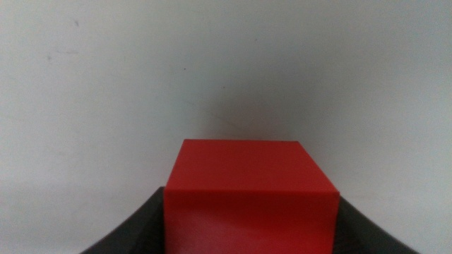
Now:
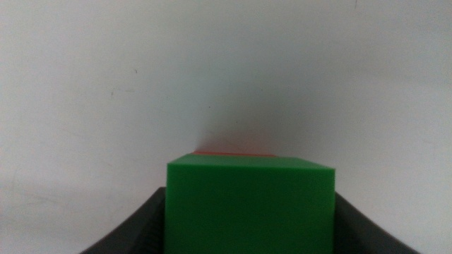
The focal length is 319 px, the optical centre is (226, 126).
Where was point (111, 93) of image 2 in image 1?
[47, 61]
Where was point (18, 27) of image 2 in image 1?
out of view
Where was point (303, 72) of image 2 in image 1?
[308, 10]
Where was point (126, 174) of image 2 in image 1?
[85, 164]
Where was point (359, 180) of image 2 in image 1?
[380, 149]
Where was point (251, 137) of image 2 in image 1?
[241, 107]
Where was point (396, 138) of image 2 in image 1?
[430, 93]
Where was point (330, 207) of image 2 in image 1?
on the gripper
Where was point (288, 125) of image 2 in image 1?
[289, 87]
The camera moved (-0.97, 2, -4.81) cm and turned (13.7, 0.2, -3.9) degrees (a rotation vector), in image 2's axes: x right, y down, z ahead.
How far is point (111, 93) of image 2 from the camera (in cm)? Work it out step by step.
Same point in image 1: (47, 61)
Lens distortion: small
Without the rotation = (47, 61) rotated by (-13.7, -0.2, 3.9) degrees = (52, 126)
Shift in x = 52 − 111 = -59 px
Pixels from centre = 52 − 226 = -174 px
Depth = (focal length × move right − pixels from centre × move ahead) ÷ shift = (319 × (-0.97) − (-174) × (-4.81)) ÷ (-59) = (-309.43 − 836.94) ÷ (-59) = -1146.37 ÷ (-59) = 19.4 cm
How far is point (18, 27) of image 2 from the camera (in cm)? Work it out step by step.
Same point in image 1: out of view, so can't triangulate
Depth ≈ 19.3 cm
